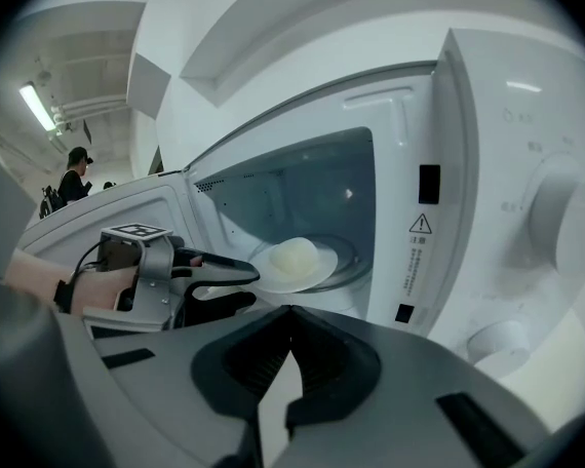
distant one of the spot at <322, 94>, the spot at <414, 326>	the spot at <414, 326>
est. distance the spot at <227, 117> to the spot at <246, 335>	29 inches
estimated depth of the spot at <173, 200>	9 inches
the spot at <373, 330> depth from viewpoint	3 inches
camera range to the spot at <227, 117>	20 inches
